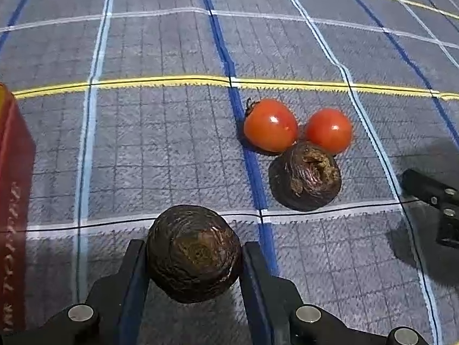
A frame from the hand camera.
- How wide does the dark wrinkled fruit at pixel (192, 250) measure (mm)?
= 32
